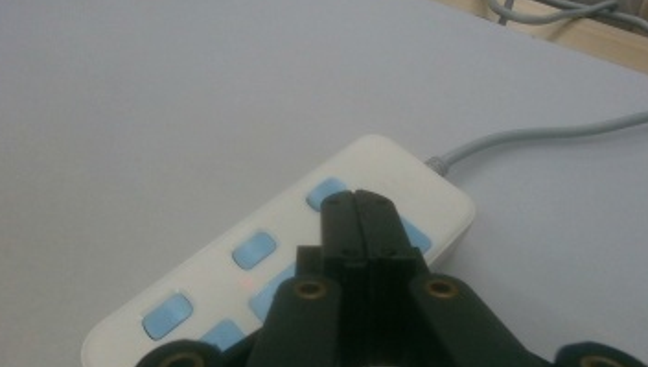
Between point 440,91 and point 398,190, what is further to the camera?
point 440,91

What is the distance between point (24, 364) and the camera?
166 mm

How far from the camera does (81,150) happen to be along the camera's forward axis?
0.786ft

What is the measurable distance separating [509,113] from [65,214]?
0.921 ft

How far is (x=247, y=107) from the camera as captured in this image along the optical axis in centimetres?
26.7

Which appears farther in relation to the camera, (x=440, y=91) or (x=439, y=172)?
(x=440, y=91)

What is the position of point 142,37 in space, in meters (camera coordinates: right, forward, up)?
(-0.139, 0.307, 0.112)

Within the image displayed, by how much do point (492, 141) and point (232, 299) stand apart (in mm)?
177

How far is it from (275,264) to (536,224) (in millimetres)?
148

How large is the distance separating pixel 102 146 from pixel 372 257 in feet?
0.72

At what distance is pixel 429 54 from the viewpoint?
31.0 centimetres

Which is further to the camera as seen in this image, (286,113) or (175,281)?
(286,113)

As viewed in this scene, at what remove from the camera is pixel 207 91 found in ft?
0.90

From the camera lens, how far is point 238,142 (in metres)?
0.25

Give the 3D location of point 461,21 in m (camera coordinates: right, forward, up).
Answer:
(0.114, 0.339, 0.135)

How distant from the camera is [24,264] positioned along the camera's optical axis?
0.635ft

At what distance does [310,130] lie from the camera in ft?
0.85
